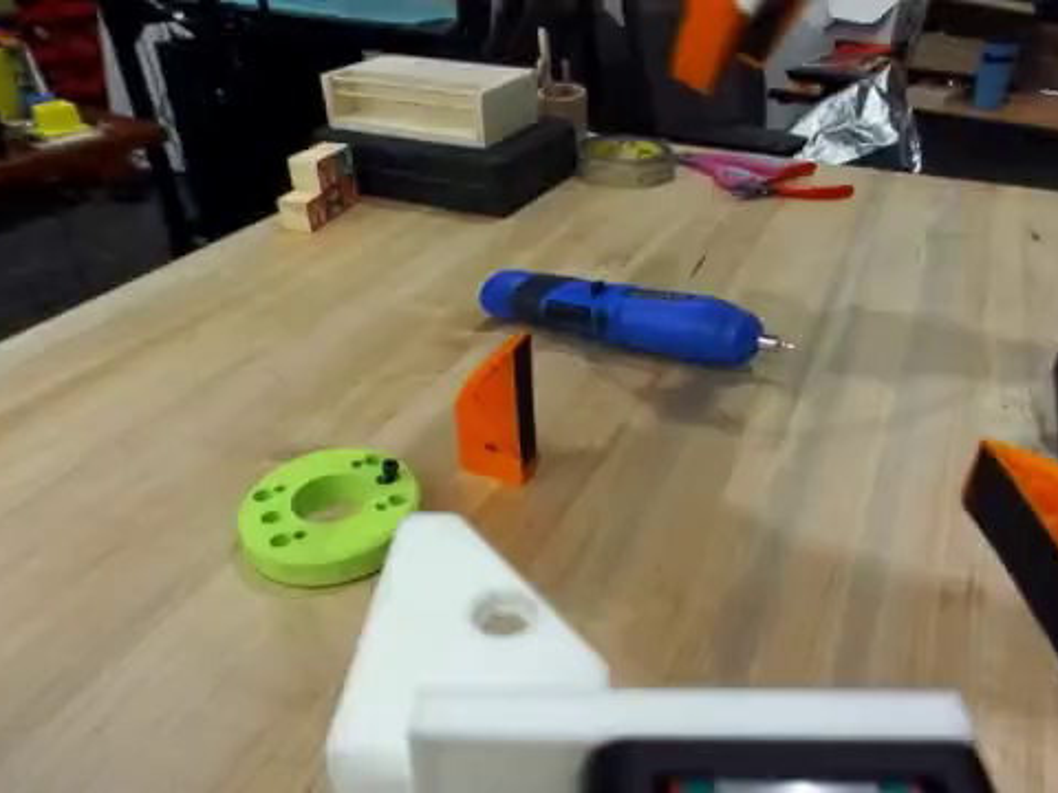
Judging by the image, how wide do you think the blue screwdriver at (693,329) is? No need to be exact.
About 4cm across.
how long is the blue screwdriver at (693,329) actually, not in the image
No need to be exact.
22cm end to end.
